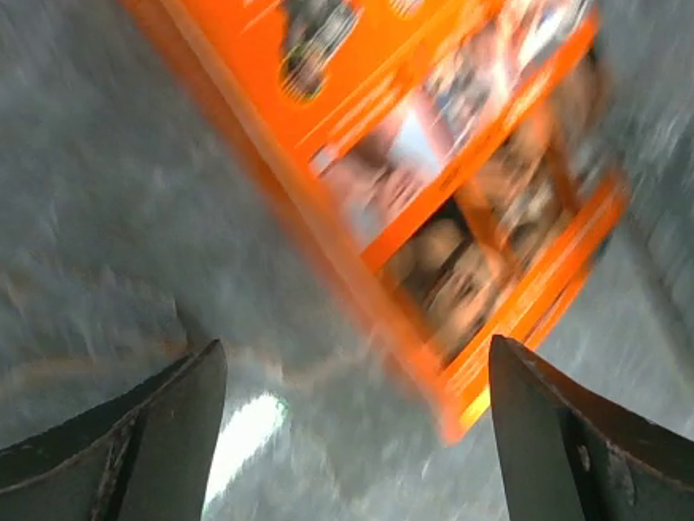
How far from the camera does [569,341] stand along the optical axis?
24.4 cm

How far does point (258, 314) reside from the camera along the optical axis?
0.158 m

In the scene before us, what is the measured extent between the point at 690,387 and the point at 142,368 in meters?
0.294

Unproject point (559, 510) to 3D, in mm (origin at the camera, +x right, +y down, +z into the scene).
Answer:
(33, 39, 95)

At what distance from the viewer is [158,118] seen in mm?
133

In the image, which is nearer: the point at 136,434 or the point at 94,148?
the point at 136,434

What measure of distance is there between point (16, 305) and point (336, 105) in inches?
3.00

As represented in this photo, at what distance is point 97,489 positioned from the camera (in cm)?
8.0

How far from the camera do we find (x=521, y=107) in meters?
0.161

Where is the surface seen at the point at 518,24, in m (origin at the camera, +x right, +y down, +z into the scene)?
(0.042, -0.058, 0.152)

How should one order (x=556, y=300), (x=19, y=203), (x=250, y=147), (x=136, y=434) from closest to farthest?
(x=136, y=434)
(x=19, y=203)
(x=250, y=147)
(x=556, y=300)

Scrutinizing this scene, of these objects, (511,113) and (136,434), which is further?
(511,113)

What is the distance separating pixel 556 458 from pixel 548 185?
9.7 centimetres

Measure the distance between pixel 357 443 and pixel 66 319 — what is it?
0.095 meters

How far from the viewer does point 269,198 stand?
0.501ft

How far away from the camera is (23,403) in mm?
130

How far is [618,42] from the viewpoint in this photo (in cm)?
21.8

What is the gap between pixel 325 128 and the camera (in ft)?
0.431

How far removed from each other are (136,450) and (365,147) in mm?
78

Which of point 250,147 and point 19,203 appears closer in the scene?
point 19,203

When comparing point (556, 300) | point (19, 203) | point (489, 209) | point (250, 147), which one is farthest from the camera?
point (556, 300)

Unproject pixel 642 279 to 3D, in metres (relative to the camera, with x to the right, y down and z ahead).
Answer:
(0.128, 0.008, 0.266)
